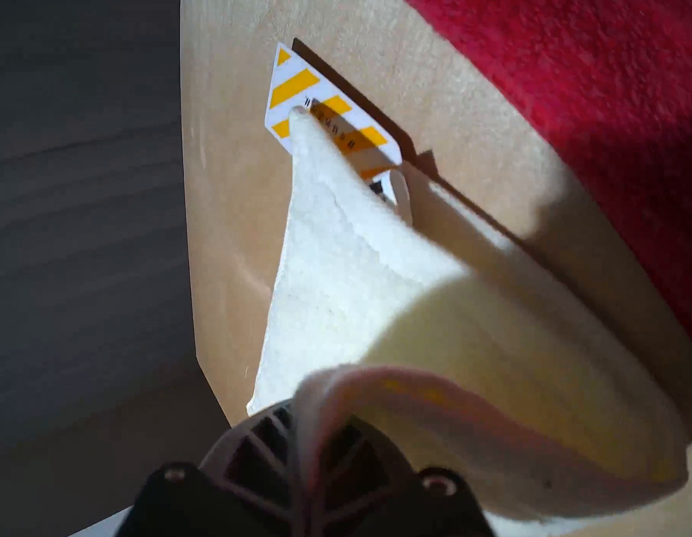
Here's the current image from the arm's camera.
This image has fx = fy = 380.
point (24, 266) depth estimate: 85.7 centimeters
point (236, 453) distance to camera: 8.1 centimeters
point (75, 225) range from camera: 87.5 centimeters
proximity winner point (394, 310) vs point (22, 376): point (394, 310)
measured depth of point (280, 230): 21.6 centimeters
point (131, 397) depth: 178.9 centimeters
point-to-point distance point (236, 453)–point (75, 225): 105.3 centimeters
